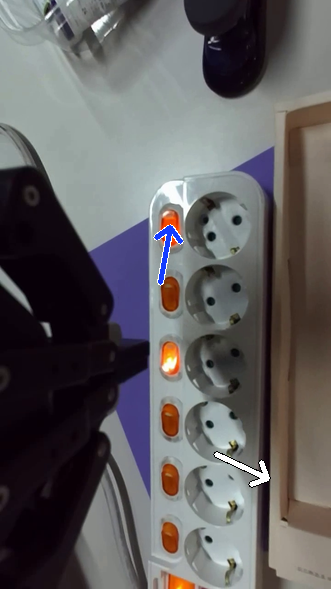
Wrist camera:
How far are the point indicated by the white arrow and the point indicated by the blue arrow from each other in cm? 17.5 cm
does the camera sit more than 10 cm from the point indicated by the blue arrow yes
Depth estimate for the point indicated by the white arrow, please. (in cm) 22.2 cm
